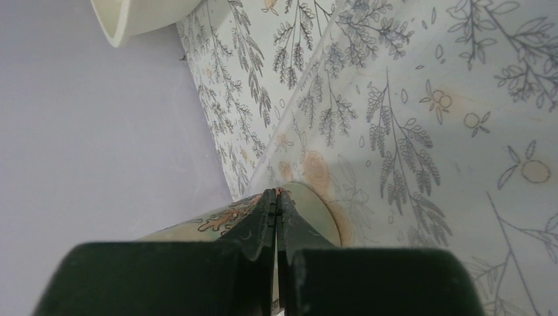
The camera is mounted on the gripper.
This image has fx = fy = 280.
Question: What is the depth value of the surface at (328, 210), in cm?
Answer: About 20.7cm

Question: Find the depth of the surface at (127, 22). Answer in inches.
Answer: About 7.9in

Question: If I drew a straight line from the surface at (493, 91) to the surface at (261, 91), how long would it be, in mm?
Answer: About 161mm

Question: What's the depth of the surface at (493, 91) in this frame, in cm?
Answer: About 10.4cm

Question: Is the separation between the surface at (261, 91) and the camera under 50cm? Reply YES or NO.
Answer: YES

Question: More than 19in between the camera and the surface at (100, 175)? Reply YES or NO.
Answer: NO

